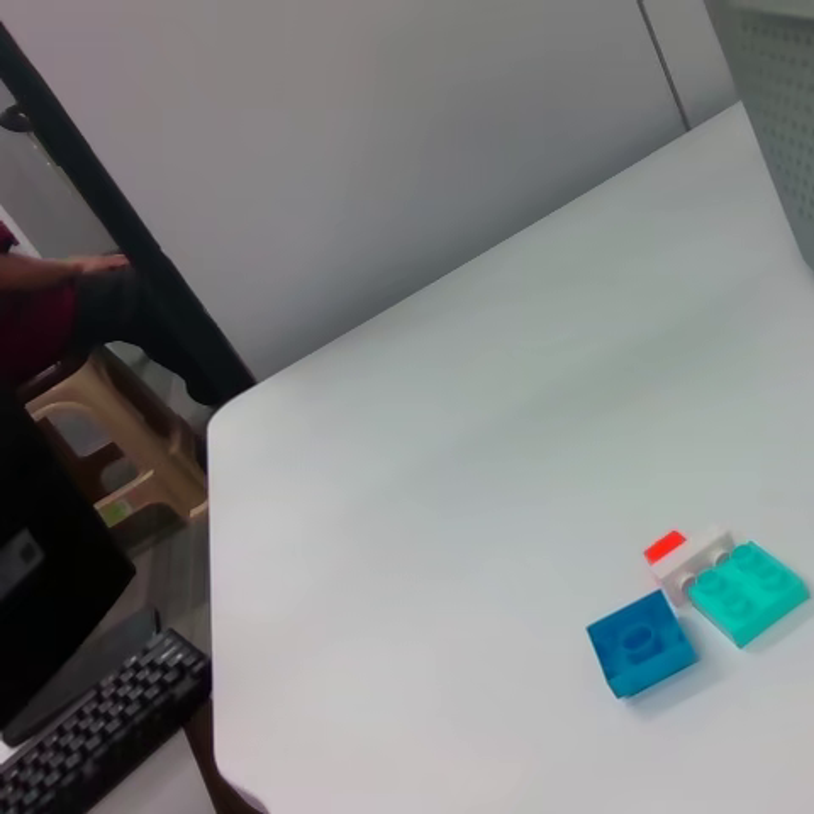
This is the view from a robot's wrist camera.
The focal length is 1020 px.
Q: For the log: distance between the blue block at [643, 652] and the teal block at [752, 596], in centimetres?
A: 4.3 cm.
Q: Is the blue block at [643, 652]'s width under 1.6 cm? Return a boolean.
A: False
